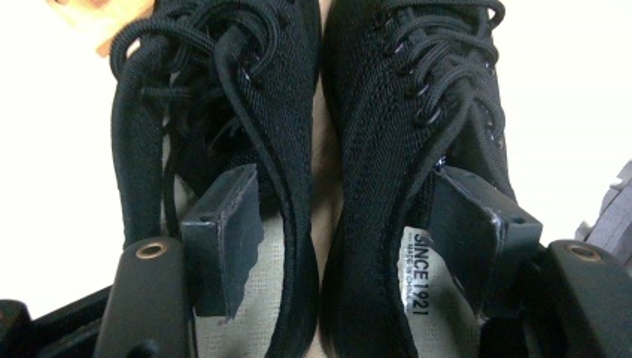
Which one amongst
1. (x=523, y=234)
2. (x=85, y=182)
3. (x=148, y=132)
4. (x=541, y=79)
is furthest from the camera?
(x=541, y=79)

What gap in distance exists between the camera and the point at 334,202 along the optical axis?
20.3cm

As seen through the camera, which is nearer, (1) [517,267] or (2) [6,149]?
(1) [517,267]

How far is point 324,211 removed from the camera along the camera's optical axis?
7.92 inches

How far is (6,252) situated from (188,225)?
0.619 feet

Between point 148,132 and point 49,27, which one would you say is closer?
point 148,132

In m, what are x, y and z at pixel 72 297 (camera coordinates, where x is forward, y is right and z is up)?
(0.182, -0.138, -0.067)

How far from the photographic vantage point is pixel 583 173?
21.6 centimetres

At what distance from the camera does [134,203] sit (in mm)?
89

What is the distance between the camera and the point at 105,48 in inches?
7.98

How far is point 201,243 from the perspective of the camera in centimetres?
7.2

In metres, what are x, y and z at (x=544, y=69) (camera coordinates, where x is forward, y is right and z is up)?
(0.227, 0.162, 0.078)

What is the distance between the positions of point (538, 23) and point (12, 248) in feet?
1.221

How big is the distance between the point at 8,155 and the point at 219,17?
0.190 m

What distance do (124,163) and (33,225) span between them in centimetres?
15.8

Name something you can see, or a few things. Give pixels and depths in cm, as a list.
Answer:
- white insole label (416, 272): 17.2 cm

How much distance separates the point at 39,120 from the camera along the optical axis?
19.8 centimetres

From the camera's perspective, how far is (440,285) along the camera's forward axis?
170 mm
